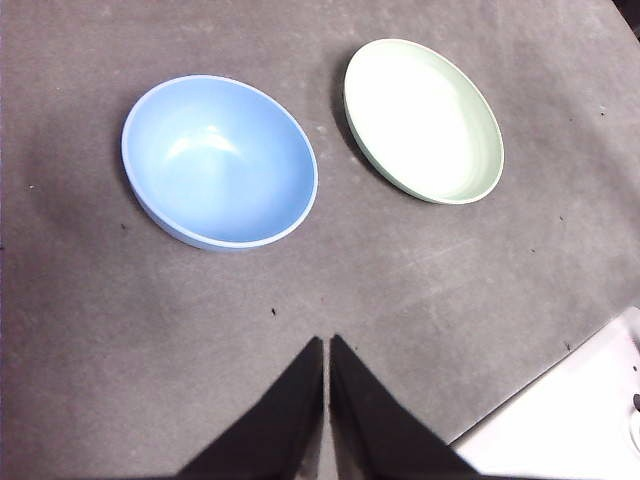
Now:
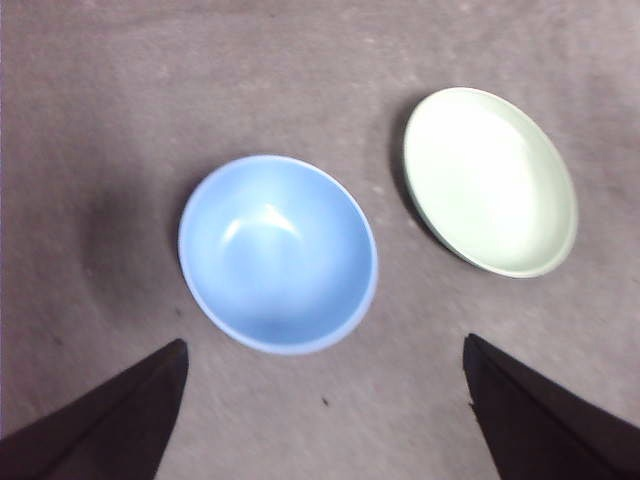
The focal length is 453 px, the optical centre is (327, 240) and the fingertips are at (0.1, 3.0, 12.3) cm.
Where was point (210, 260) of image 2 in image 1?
[155, 169]
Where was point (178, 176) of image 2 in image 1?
[122, 104]
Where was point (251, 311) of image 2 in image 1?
[197, 221]
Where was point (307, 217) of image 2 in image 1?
[250, 140]
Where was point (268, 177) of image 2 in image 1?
[209, 96]
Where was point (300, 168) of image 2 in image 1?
[241, 88]
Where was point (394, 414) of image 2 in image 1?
[340, 324]
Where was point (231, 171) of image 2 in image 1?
[172, 87]
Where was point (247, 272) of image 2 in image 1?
[192, 189]
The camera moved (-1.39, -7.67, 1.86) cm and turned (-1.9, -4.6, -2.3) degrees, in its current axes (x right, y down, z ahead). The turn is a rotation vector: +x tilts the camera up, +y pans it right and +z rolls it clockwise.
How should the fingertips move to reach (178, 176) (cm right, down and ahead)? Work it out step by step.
Same point in image 1: (122, 104)
Lens distortion: small
Corrected for the turn = (122, 104) rotated by (1.9, 4.6, 2.3) degrees = (168, 85)
Disparity in y = 85 - 176 = -91 px
Pixels from centre = 85 - 240 = -155 px
Depth = (focal length * move down - pixels from centre * move ahead) / disparity = (453 * (-7.67) - (-155) * 1.86) / (-91) = (-3474.51 - (-288.3)) / (-91) = -3186.21 / (-91) = 35.0 cm
Right of the camera = (x - centre x) * depth / focal length = (178 - 327) * 35.0 / 453 = -11.5 cm
Down from the camera = (y - centre y) * depth / focal length = (176 - 240) * 35.0 / 453 = -4.9 cm
From the fingertips = (right, down, depth) - fingertips = (-11.5, -4.9, 35.0) - (0.1, 3.0, 12.3) = (-11.6, -7.9, 22.7) cm
Is that point where the fingertips would close? no
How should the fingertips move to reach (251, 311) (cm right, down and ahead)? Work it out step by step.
Same point in image 1: (197, 221)
Lens distortion: small
Corrected for the turn = (197, 221) rotated by (1.9, 4.6, 2.3) degrees = (236, 202)
Disparity in y = 202 - 311 = -109 px
Pixels from centre = 202 - 240 = -38 px
Depth = (focal length * move down - pixels from centre * move ahead) / disparity = (453 * (-7.67) - (-38) * 1.86) / (-109) = (-3474.51 - (-70.68)) / (-109) = -3403.83 / (-109) = 31.2 cm
Right of the camera = (x - centre x) * depth / focal length = (251 - 327) * 31.2 / 453 = -5.2 cm
Down from the camera = (y - centre y) * depth / focal length = (311 - 240) * 31.2 / 453 = 4.9 cm
From the fingertips = (right, down, depth) - fingertips = (-5.2, 4.9, 31.2) - (0.1, 3.0, 12.3) = (-5.3, 1.9, 18.9) cm
Is that point where the fingertips would close? no
